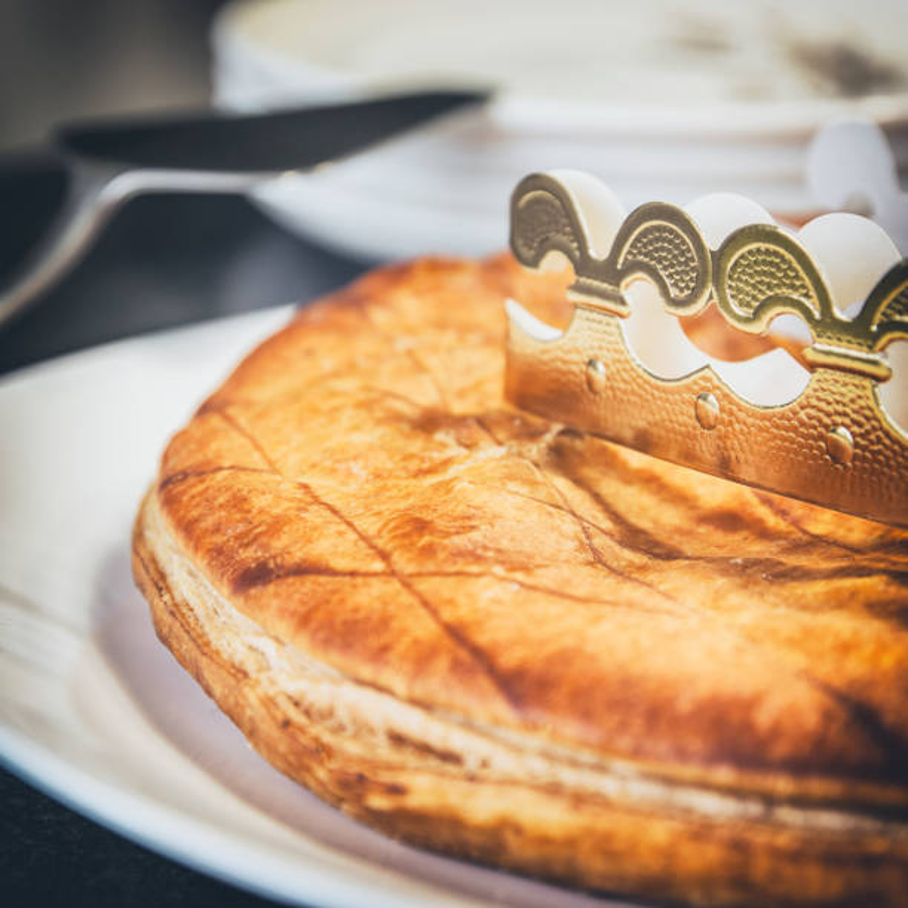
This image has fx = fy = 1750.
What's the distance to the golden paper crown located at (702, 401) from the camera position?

about 49.4 centimetres

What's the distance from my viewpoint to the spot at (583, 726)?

about 41.7 centimetres

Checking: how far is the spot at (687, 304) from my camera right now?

about 49.4 centimetres

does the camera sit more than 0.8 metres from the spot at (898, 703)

no

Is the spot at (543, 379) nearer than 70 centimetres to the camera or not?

yes

